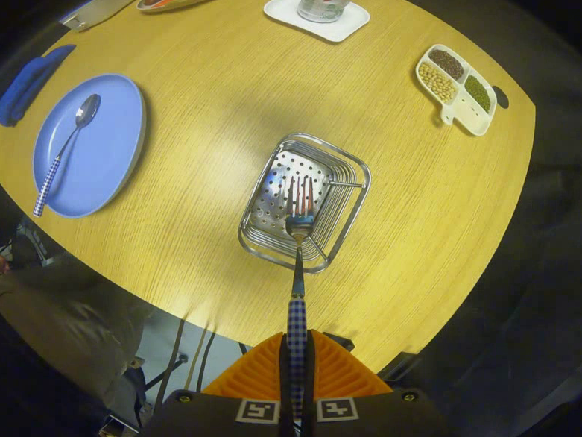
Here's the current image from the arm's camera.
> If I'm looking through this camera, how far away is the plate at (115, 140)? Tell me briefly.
The camera sees the plate at (115, 140) at a depth of 22.6 cm.
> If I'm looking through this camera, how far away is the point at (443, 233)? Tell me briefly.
The camera sees the point at (443, 233) at a depth of 29.3 cm.
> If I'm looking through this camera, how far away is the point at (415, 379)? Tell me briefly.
The camera sees the point at (415, 379) at a depth of 34.2 cm.
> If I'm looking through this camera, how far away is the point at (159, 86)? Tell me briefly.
The camera sees the point at (159, 86) at a depth of 22.6 cm.
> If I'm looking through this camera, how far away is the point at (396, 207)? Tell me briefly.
The camera sees the point at (396, 207) at a depth of 28.0 cm.
